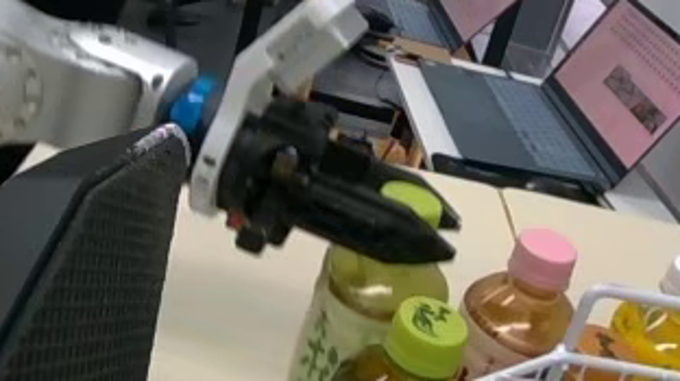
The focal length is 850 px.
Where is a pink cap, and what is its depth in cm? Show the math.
Position in the image: (543, 253)
Edges: (515, 249), (571, 268)
Apparent size = √((571 − 515)² + (268 − 249)²) = 59 px
Physical size ≈ 2.7 cm
Depth = focal length × physical size ÷ apparent size = 850 × 2.7 ÷ 59 = 38.9 cm
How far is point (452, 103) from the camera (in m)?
1.17
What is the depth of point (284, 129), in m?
0.36
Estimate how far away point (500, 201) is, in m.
0.77
